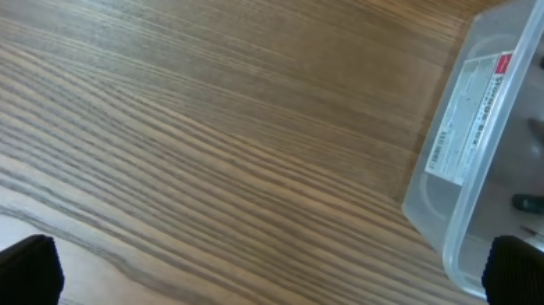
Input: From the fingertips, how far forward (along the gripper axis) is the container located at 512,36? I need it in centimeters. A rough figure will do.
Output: approx. 16 cm
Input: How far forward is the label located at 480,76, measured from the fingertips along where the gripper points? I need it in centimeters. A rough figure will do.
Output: approx. 18 cm
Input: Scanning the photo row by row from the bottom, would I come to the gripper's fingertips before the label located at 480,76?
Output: yes
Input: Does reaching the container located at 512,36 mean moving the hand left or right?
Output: right
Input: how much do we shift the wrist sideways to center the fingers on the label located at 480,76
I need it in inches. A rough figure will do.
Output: right 5 in
